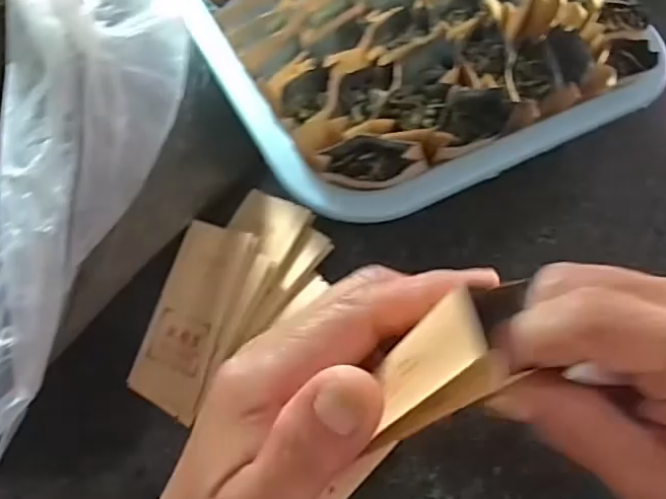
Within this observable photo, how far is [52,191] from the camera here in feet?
0.852

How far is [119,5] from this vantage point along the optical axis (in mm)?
296

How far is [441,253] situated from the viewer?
38.6 cm

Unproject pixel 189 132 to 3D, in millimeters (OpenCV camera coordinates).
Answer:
(-82, -69, 349)

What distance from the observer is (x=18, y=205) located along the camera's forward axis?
25.6 centimetres

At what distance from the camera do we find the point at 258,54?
333 mm

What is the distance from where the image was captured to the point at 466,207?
0.397 metres

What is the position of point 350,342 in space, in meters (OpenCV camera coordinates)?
(0.005, 0.028, 0.186)

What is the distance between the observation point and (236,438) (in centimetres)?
17.9

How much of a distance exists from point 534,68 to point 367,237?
0.152m

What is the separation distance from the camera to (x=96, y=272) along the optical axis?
0.314m

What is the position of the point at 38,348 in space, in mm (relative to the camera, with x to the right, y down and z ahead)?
(-131, 40, 251)

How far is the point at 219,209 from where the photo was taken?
1.306 feet
